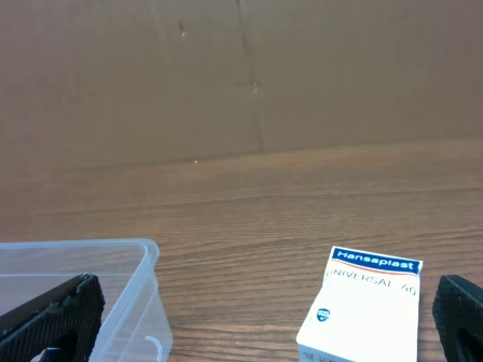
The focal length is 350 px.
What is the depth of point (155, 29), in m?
0.569
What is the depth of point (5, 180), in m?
0.717
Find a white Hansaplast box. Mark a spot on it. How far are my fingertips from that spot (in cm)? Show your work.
Where the fingertips would meet: pixel (262, 295), depth ≈ 9.5 cm
White Hansaplast box: pixel (358, 328), depth ≈ 24.5 cm
Ahead = object depth − fingertip depth = 24.5 − 9.5 = 15.0 cm
Right of the fingertips ≈ 6.7 cm
Down from the fingertips ≈ 7.9 cm
Straight-line distance = √(ahead² + right² + down²) = √(15.0² + 6.7² + 7.9²) = 18.2 cm
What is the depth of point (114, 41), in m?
0.585
